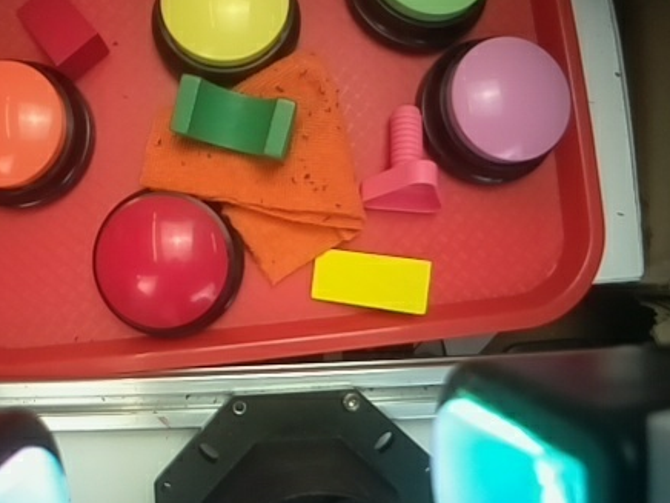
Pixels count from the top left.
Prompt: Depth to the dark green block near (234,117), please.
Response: 0.274 metres

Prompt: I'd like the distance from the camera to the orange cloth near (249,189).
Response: 0.281 metres

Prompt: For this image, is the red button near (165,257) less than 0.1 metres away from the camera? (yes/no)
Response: no

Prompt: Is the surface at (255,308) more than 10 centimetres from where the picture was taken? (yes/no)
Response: yes

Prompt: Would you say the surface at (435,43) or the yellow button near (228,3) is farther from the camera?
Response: the surface at (435,43)

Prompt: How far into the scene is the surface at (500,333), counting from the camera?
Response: 0.324 metres

